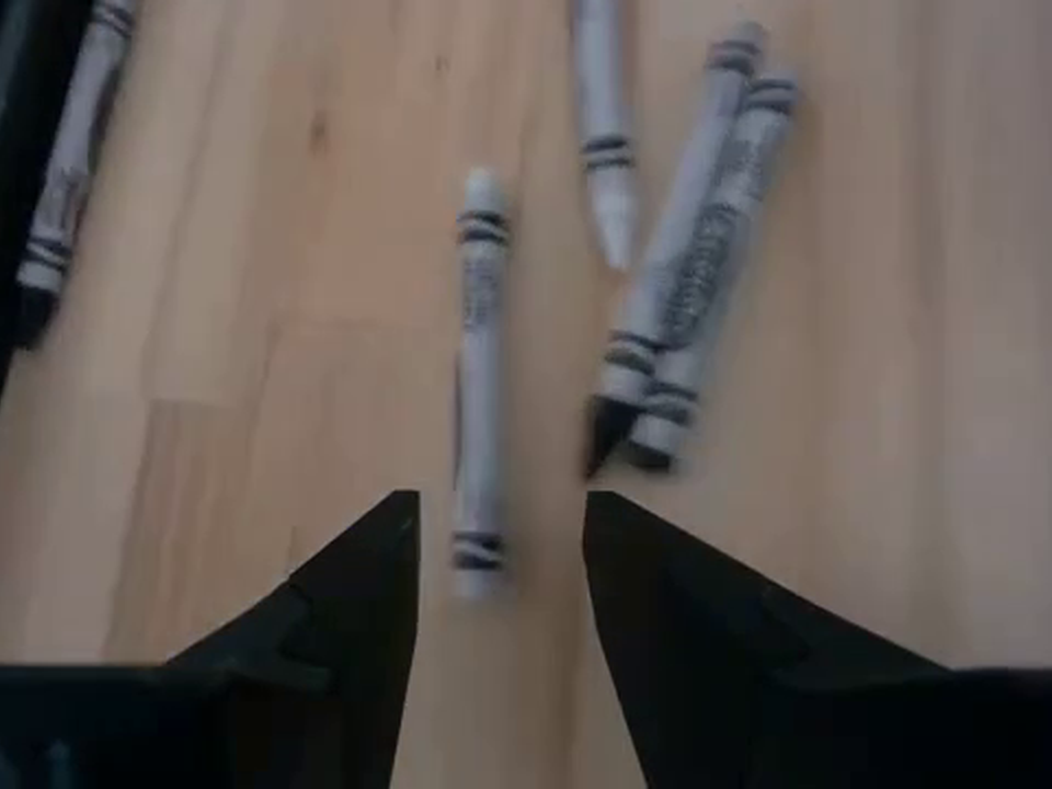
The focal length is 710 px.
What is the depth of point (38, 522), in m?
0.147
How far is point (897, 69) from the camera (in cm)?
13.1
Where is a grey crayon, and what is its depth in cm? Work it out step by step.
Pixel: (713, 261)
Edge pixels: (648, 467), (773, 72)
Span in pixels = √((773 − 648)² + (467 − 72)²) = 414 px
Physical span ≈ 7.7 cm
Distance = focal length × physical span ÷ span in pixels = 710 × 7.7 ÷ 414 = 13.2 cm
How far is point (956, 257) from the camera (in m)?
0.122
